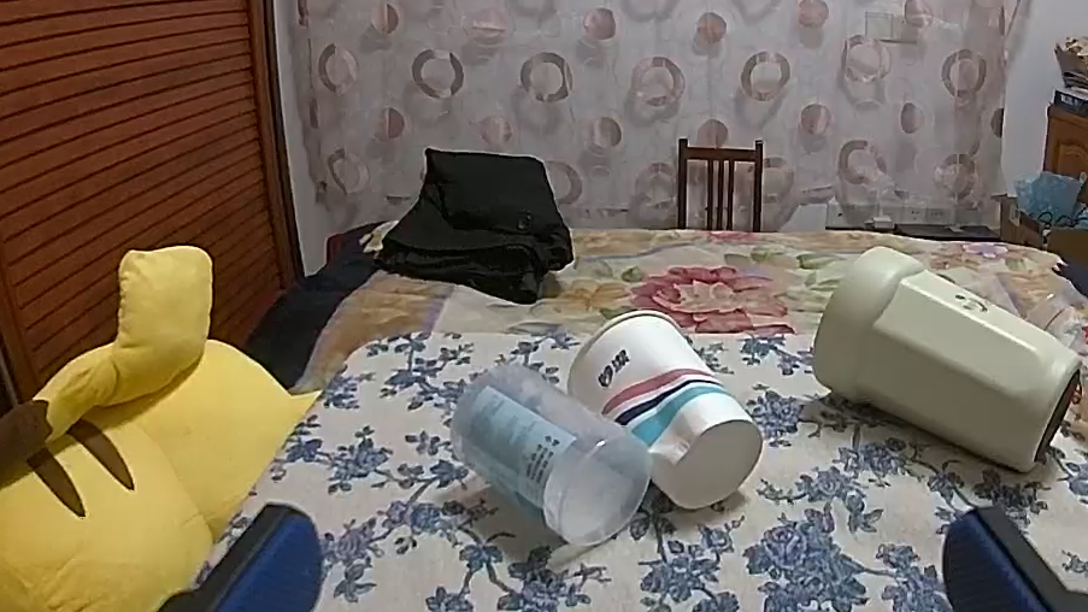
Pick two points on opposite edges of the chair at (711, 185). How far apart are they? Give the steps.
Physical span ≈ 26.4 cm
Endpoints: (675, 184), (761, 187)
Apparent span = √((761 - 675)² + (187 - 184)²) = 86 px
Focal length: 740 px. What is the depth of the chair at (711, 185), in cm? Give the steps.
Distance = focal length × physical span / apparent span = 740 × 26.4 / 86 = 227.2 cm
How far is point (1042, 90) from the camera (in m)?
2.086
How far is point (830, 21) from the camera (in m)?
2.024
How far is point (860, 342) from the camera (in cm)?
38.4
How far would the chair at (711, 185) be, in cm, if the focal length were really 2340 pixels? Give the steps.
Distance = focal length × physical span / apparent span = 2340 × 26.4 / 86 = 718.3 cm
